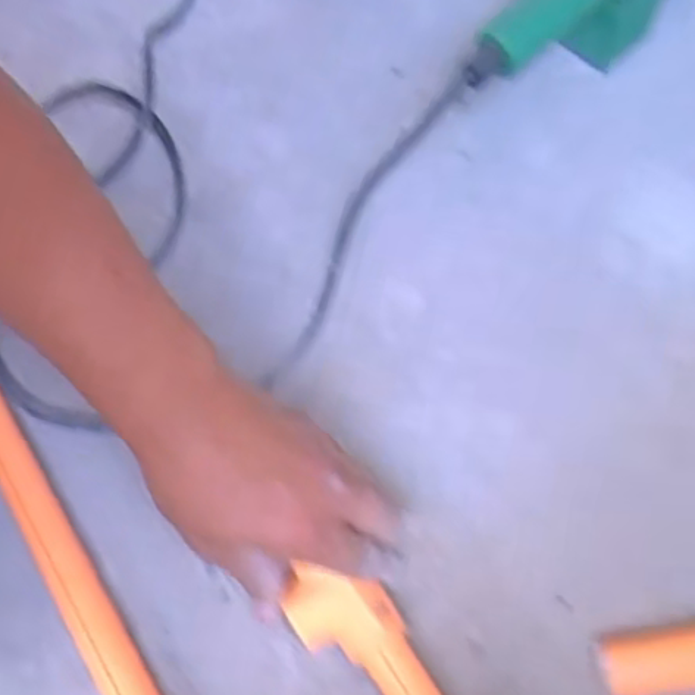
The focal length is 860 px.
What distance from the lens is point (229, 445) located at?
16.05 inches

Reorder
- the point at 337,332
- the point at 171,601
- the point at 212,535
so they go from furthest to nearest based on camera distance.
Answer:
the point at 337,332 > the point at 171,601 > the point at 212,535

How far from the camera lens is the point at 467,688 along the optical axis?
454 mm

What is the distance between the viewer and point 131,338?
37.2 centimetres

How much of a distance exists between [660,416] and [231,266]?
0.910ft

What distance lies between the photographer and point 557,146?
0.579 meters

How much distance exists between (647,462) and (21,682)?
36.5 centimetres

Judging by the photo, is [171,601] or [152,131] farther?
[152,131]

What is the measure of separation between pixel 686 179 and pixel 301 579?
1.156 ft

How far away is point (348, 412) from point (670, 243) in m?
0.231

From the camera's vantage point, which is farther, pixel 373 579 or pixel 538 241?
pixel 538 241

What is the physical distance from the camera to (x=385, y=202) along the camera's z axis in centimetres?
56.4

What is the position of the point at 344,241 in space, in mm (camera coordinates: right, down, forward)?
(-2, -68, 551)

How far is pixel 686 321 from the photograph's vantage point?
530 mm

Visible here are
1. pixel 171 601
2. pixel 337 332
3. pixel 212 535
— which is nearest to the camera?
pixel 212 535

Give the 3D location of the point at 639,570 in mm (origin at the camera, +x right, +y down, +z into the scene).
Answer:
(160, 123, 483)

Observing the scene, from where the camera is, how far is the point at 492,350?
0.529 m

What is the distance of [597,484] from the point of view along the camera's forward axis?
0.500 metres

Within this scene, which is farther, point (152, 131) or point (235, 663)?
point (152, 131)

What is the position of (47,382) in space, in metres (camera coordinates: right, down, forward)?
(-0.183, 0.022, 0.523)

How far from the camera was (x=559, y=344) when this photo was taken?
0.530 metres

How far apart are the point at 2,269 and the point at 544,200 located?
1.162ft

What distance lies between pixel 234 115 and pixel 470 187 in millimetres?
173
